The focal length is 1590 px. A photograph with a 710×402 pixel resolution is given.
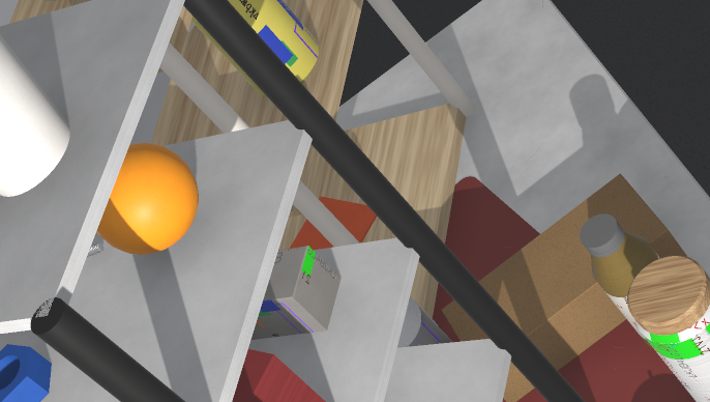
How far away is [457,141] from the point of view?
150.4cm

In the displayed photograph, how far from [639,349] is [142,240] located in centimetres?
48.1

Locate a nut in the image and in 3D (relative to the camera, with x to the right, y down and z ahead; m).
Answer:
(15,381), at (-0.203, 0.108, 0.944)

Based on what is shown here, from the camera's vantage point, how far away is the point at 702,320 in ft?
3.501

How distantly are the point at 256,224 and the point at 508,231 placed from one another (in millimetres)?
507

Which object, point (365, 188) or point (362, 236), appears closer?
point (365, 188)

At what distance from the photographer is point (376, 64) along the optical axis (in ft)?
9.531

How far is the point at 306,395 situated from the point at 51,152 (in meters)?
0.241

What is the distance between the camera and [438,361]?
1.167 metres

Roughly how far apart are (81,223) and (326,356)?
281mm

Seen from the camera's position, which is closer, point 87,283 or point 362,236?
point 87,283

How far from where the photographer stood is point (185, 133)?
4.609 ft

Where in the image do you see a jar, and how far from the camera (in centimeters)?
(701,337), 107.0 centimeters

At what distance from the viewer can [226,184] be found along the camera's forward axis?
980 mm

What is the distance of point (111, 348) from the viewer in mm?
790

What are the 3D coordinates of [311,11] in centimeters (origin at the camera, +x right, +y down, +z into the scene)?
(-3.9, -16.8, 140.9)

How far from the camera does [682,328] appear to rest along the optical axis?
1.064m

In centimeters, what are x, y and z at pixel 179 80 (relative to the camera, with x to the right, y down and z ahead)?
(-12.7, -8.8, 115.0)
